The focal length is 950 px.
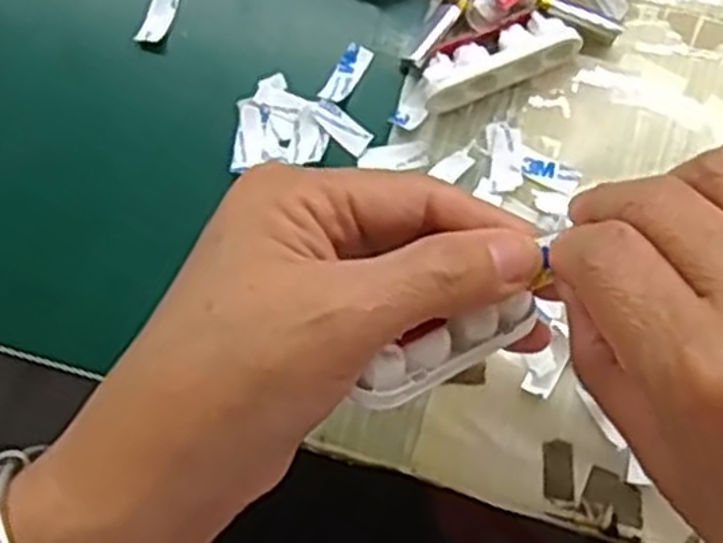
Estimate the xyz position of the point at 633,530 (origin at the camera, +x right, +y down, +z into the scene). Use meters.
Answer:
(0.092, 0.087, 0.321)

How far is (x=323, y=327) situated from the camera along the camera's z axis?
23.0 centimetres

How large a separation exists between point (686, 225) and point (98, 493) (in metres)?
0.151

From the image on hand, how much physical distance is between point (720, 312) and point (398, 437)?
0.172 m

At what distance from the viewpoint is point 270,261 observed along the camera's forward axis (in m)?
0.245

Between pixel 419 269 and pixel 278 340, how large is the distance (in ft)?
0.126

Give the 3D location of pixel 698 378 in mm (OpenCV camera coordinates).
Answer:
(66, 21, 181)

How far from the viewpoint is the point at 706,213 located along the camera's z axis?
207 millimetres

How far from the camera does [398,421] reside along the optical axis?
13.42 inches

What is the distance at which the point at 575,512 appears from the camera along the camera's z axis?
32.5 centimetres

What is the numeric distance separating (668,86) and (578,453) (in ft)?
0.469

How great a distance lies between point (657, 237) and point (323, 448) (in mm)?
172

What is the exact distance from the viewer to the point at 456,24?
0.360 metres

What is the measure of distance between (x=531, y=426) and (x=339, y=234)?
0.385 feet

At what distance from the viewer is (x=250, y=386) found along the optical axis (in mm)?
232

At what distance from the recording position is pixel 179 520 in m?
0.246

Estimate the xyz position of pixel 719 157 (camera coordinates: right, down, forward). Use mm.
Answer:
(85, -27, 215)

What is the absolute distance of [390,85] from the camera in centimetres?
36.7
